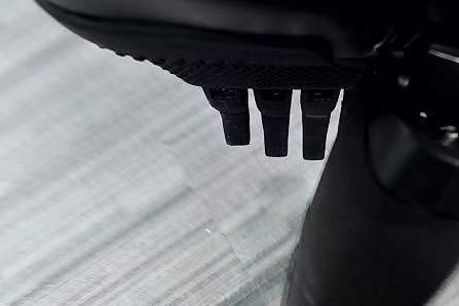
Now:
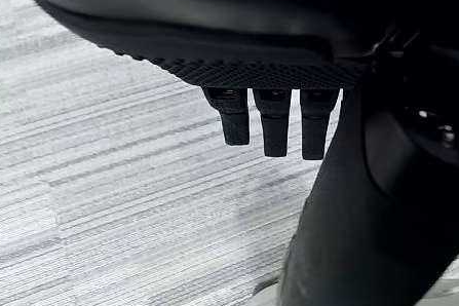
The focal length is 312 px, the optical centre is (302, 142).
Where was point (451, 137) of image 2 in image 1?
on the gripper
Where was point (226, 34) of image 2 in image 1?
on the gripper
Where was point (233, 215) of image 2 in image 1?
hidden
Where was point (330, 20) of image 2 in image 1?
on the gripper
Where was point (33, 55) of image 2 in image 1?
hidden
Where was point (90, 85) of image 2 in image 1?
hidden
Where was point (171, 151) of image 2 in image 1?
hidden
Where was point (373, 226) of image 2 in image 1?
on the gripper
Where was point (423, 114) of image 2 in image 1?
on the gripper
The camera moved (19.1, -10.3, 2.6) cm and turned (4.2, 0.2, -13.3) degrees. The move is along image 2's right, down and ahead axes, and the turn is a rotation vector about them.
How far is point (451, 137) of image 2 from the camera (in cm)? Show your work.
In image 1: it moves with the camera, so can't triangulate
Depth by eye ≈ 5.7 cm
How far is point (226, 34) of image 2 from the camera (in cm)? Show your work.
In image 1: it moves with the camera, so can't triangulate
Depth by eye ≈ 5.6 cm
